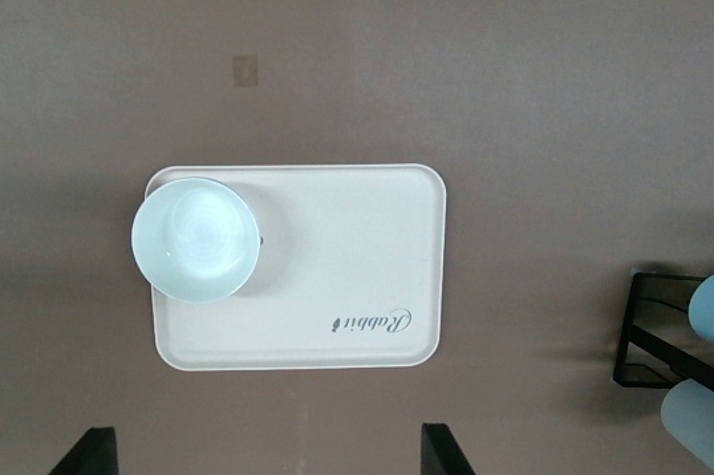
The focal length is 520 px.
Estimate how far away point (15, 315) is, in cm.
55.2
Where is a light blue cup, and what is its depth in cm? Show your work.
Location: (705, 315)
Edge pixels: (706, 279), (706, 339)
Span in the image = 339 - 279 = 60 px
True span ≈ 5.7 cm
Distance from the camera = focal length · true span / span in the image = 520 · 5.7 / 60 = 49.4 cm
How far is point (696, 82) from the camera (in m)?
0.519
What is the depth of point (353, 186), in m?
0.531
